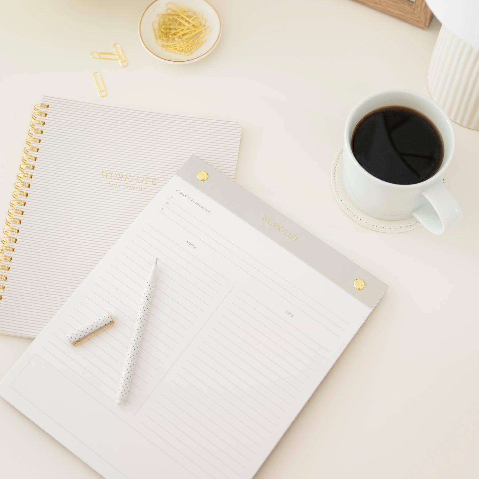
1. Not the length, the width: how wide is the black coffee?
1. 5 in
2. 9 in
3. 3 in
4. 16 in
3
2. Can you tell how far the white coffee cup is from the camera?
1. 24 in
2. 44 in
1
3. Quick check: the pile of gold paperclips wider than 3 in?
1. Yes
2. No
2
